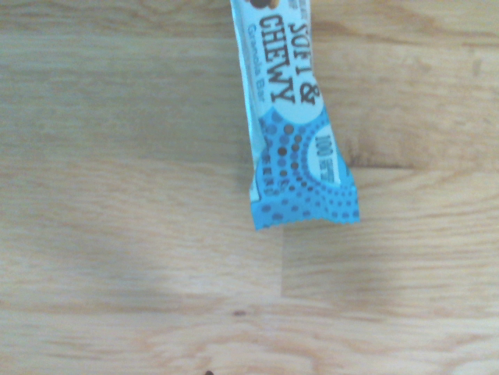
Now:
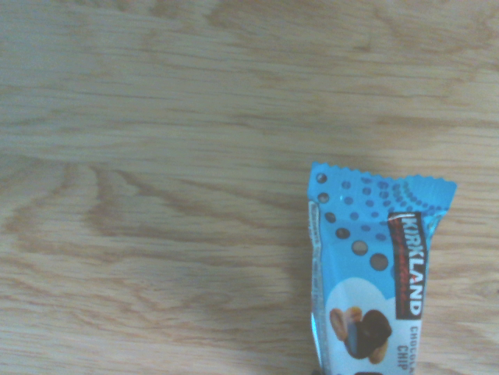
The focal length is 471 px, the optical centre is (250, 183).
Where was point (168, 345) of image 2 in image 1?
[168, 45]
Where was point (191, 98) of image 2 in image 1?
out of view
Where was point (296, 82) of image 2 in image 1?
out of view
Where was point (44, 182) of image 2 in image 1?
out of view
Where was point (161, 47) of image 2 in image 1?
out of view
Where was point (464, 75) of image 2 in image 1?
out of view
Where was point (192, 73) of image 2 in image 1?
out of view
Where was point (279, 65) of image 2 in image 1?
out of view
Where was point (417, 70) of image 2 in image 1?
out of view
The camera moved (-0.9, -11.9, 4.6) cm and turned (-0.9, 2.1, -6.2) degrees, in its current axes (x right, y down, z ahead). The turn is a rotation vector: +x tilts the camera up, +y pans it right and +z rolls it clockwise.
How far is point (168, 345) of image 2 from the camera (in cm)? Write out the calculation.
Match in image 1: (168, 45)
Lens distortion: small
Corrected for the turn = (168, 45) rotated by (0.9, -2.1, 6.2) degrees = (166, 27)
Parallax in y = 27 − 345 = -318 px
Pixels from centre = 27 − 183 = -156 px
Depth = (focal length × move down − pixels from centre × move ahead) ÷ parallax = (471 × (-11.9) − (-156) × 4.6) ÷ (-318) = (-5604.9 − (-717.6)) ÷ (-318) = -4887.3 ÷ (-318) = 15.4 cm
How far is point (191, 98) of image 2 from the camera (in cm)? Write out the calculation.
Match in image 1: out of view, so can't triangulate
Depth by eye ≈ 16.2 cm
